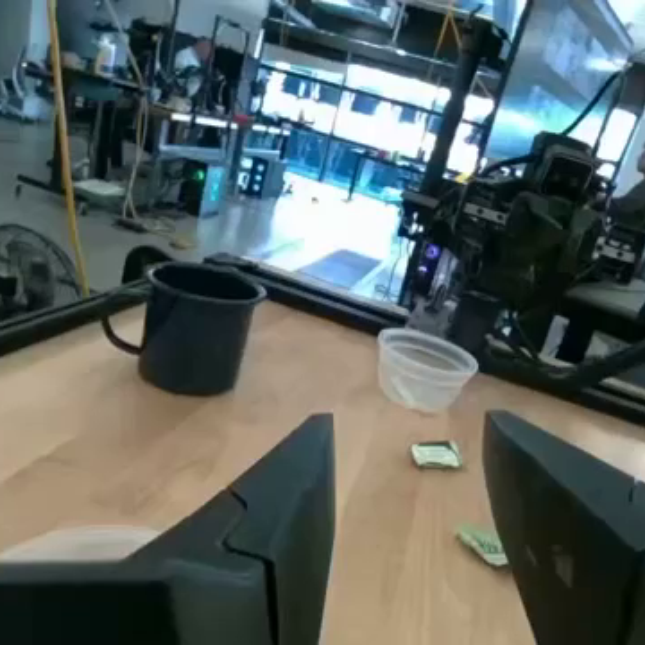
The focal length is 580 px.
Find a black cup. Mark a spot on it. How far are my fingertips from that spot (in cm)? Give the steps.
Where the fingertips would meet: at (406, 429), depth ≈ 11.0 cm
Black cup: at (194, 359), depth ≈ 47.8 cm
Forward = object depth − fingertip depth = 47.8 − 11.0 = 36.8 cm
Right of the fingertips ≈ -14.0 cm
Down from the fingertips ≈ 0.6 cm
Total distance = √(forward² + right² + down²) = √(36.8² + (-14.0)² + 0.6²) = 39.4 cm
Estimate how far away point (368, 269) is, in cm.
400.8
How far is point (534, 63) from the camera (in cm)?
123.8
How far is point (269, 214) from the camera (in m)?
4.907
